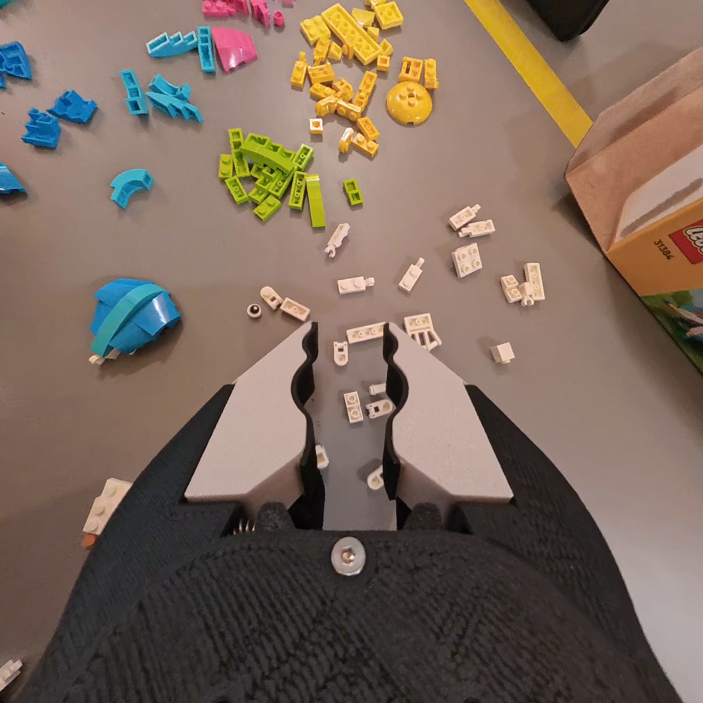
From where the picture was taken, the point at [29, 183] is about 18 centimetres away.
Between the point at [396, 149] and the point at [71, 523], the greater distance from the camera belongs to the point at [396, 149].
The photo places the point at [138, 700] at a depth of 4 centimetres.
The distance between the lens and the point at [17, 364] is 16 centimetres.
